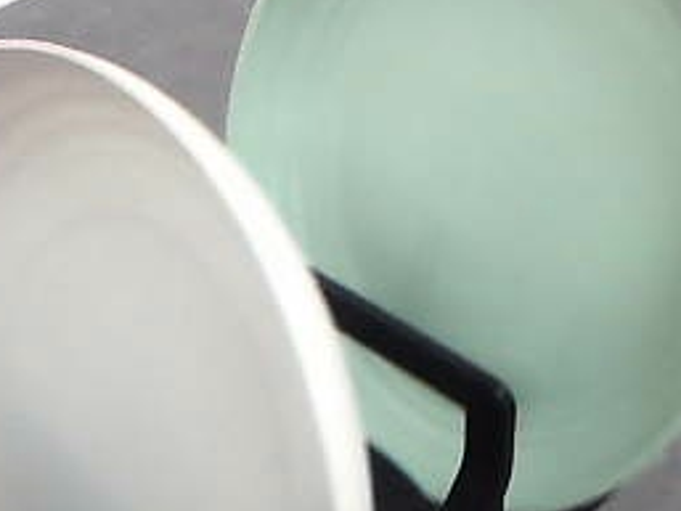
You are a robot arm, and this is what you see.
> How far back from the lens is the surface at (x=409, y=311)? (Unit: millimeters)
415mm
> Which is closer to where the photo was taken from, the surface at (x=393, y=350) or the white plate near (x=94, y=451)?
The white plate near (x=94, y=451)
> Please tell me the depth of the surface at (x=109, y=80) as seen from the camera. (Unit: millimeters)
274mm
